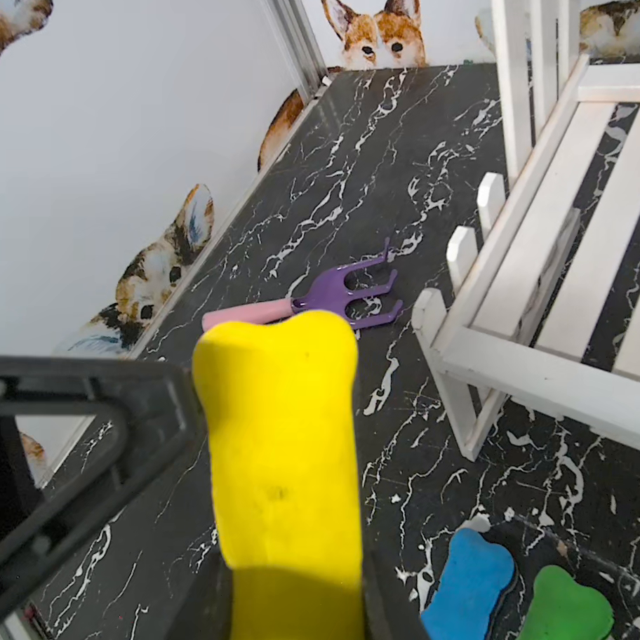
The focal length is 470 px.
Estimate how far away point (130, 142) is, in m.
0.572
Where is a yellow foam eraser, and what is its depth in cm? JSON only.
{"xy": [275, 375], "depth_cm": 8.8}
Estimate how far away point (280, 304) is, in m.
0.477
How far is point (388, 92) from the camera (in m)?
0.636
